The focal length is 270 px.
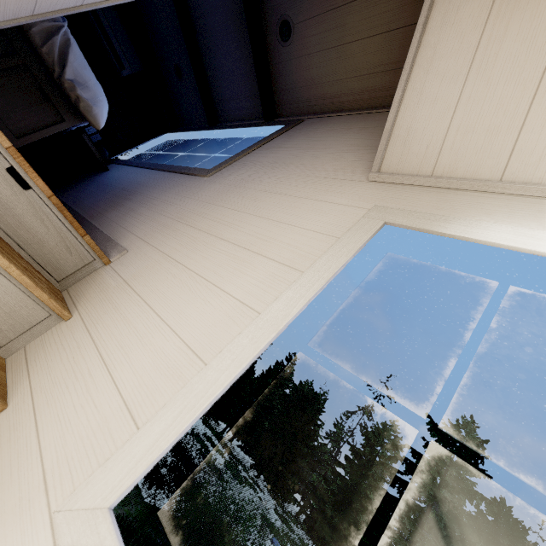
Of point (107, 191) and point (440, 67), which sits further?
point (107, 191)

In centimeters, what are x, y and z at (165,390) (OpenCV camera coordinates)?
(-30, 32, 76)

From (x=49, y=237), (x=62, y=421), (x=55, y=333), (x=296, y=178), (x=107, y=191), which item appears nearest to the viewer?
(x=62, y=421)

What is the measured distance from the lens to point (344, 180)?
1.41 meters

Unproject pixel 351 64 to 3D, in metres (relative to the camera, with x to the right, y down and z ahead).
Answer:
(0.61, -1.64, 2.14)

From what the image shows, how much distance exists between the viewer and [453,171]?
1.10 m

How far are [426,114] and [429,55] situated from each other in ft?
0.85

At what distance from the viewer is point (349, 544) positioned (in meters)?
35.5

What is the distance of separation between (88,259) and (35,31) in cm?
160

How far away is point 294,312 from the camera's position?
2.66ft

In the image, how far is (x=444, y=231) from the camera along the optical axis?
892 mm

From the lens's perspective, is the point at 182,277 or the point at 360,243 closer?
the point at 360,243

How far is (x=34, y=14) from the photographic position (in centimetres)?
121

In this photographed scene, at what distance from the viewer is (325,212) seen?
1.22 m

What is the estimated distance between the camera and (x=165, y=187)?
2201mm

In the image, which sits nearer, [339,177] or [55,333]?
[55,333]

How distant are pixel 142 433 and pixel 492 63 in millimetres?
1683

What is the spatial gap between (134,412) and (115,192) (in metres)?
2.37

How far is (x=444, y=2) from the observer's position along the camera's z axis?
3.78 ft

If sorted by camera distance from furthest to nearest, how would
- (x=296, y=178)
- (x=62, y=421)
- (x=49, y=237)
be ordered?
(x=296, y=178) > (x=49, y=237) > (x=62, y=421)

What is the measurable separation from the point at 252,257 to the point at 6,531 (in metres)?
0.96

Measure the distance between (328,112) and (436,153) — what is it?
1.65m

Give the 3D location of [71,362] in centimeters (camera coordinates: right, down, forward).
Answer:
(-70, 31, 95)
